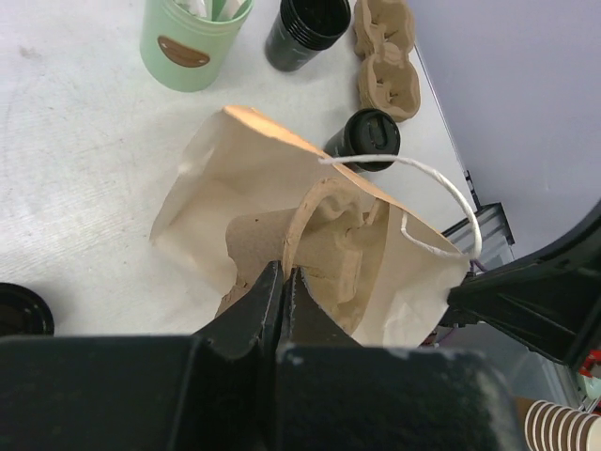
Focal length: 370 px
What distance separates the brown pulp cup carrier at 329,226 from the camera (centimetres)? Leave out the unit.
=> 18.2
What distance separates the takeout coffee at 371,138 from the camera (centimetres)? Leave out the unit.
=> 50.1
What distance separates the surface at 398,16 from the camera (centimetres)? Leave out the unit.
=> 61.8
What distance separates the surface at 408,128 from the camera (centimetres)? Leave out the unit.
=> 67.7
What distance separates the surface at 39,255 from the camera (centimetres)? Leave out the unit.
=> 40.7
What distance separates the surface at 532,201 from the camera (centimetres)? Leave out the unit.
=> 70.1
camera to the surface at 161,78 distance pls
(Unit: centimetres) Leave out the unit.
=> 47.5
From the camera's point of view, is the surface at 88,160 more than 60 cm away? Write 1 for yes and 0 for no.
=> 0
